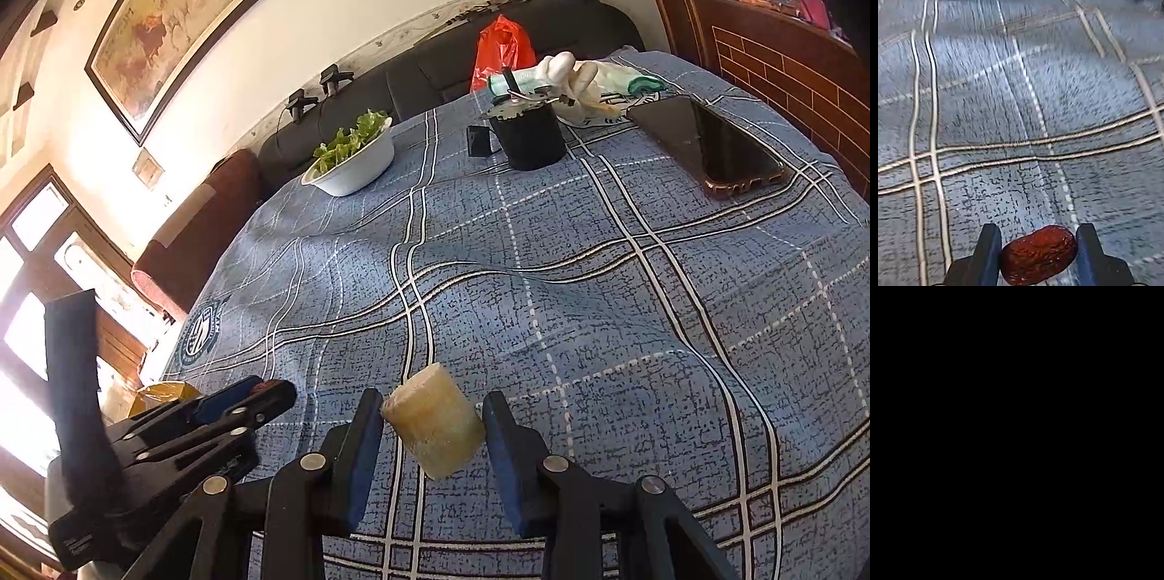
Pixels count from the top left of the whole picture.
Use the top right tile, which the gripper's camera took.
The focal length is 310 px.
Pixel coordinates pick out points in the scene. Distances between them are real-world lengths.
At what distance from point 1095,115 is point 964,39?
0.121 metres

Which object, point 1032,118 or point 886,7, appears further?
point 886,7

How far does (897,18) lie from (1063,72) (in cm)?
24.4

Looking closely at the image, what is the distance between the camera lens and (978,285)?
0.084 m

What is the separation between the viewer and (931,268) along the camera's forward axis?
14.9 cm

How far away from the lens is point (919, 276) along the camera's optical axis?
0.483 feet

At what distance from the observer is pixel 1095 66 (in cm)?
19.6

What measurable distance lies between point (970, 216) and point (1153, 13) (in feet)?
0.837

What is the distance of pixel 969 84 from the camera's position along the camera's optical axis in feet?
0.749

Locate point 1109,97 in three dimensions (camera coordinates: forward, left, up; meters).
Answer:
(0.193, -0.056, 0.029)

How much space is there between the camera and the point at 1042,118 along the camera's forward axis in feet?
0.665

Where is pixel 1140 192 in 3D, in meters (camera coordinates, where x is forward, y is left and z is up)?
(0.162, -0.066, -0.027)

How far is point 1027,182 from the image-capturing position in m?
0.172

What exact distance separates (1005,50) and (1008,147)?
78 mm

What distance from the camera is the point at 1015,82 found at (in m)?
0.216

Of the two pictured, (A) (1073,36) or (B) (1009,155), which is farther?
(A) (1073,36)

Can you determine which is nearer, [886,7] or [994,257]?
[994,257]

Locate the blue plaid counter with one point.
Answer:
[1019,93]
